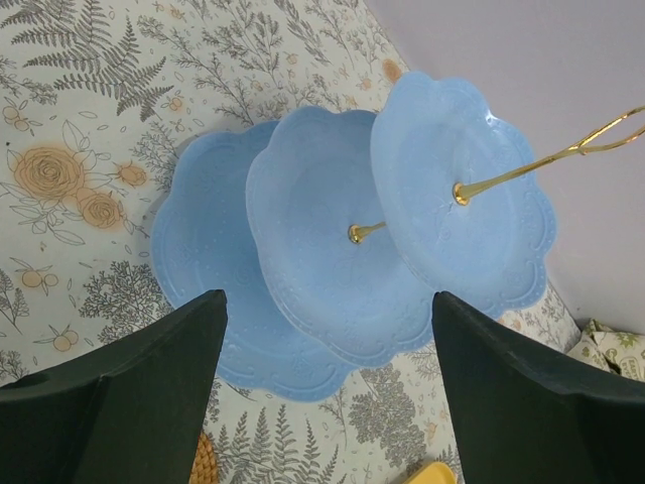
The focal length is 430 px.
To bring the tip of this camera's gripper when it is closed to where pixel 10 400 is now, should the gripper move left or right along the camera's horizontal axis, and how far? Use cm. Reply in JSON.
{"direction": "left", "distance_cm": 4.3}

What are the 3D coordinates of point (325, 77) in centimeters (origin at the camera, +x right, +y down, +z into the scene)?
(0.4, -19.6, 51.7)

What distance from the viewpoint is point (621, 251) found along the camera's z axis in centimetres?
66.9

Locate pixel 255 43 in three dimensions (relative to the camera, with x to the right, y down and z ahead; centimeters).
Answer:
(-7.1, -21.0, 46.3)

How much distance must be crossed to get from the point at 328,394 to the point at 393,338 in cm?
9.6

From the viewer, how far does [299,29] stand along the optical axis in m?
0.511

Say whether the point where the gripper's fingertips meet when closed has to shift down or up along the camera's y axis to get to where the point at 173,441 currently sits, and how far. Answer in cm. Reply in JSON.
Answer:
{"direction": "down", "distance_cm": 2.7}

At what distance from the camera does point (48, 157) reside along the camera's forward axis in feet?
1.043

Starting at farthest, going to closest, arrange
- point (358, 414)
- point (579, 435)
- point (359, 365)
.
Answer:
1. point (358, 414)
2. point (359, 365)
3. point (579, 435)

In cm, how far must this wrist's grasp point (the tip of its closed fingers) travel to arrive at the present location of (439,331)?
3.8

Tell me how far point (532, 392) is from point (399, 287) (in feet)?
0.929

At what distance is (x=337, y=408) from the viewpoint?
41.5 cm

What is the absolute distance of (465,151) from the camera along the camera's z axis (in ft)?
0.915

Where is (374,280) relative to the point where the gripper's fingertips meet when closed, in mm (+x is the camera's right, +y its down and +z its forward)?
(38, 10, 192)

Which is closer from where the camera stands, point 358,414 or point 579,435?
point 579,435

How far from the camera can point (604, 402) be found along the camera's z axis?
0.180ft

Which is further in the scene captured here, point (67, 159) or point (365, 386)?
point (365, 386)

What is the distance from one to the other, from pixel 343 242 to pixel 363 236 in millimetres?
20

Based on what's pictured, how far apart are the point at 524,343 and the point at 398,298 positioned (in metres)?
0.257

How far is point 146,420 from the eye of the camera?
0.292ft

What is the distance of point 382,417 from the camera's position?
0.446 metres

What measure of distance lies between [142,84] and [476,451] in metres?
0.380

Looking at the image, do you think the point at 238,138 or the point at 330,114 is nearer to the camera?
the point at 330,114

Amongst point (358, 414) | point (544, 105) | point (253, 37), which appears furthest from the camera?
point (544, 105)

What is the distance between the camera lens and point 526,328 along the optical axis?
662 millimetres

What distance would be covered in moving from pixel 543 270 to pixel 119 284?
0.298 meters

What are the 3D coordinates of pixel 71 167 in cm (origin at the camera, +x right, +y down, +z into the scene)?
(-18.6, -5.5, 32.6)
